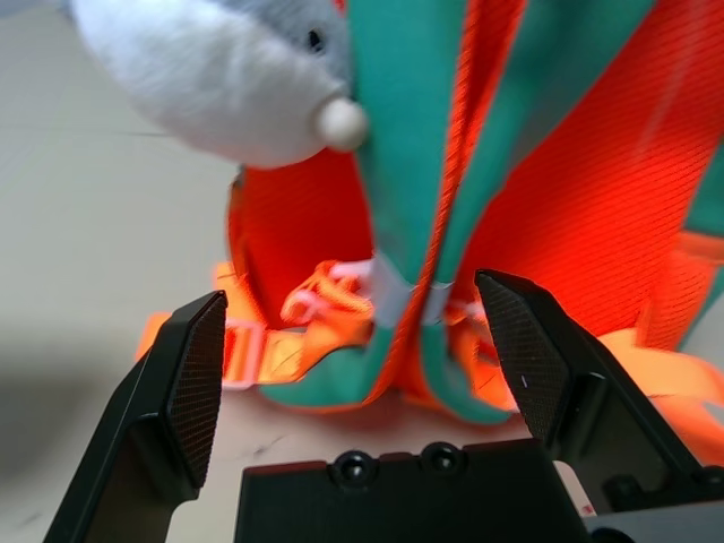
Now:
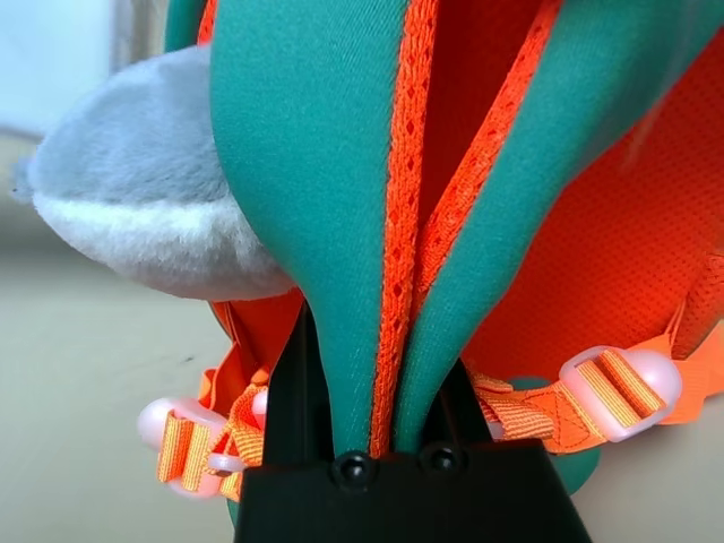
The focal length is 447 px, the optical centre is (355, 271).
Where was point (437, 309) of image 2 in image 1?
moved
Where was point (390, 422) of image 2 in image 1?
moved
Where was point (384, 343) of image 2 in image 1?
moved
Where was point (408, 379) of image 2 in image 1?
moved
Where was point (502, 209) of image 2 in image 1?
moved
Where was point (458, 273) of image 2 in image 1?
moved
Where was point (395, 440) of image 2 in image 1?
moved
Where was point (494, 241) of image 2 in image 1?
moved
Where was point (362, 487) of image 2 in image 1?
on the gripper
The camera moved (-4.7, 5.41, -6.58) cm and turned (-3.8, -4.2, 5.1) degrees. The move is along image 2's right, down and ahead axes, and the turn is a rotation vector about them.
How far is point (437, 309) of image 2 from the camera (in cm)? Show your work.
Same point in image 1: it moved, so can't triangulate
Depth by eye ~ 6.7 cm
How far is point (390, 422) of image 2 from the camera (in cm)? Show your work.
Same point in image 1: it moved, so can't triangulate
Depth by eye ~ 7.6 cm
